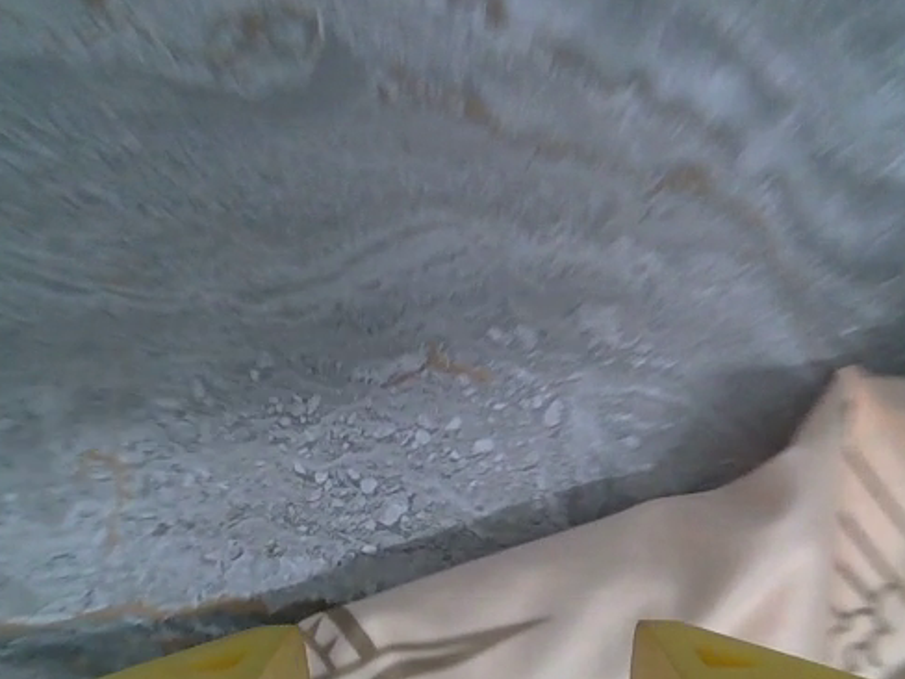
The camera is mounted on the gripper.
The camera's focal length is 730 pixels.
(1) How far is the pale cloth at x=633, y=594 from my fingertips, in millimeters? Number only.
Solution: 67
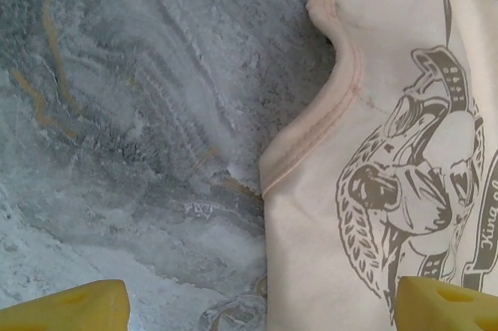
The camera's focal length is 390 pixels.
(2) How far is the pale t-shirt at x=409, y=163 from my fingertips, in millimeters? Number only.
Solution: 106
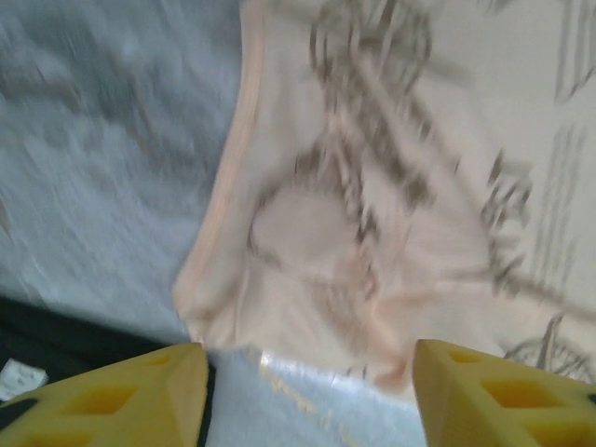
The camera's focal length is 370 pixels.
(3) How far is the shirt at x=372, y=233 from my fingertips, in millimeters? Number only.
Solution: 150
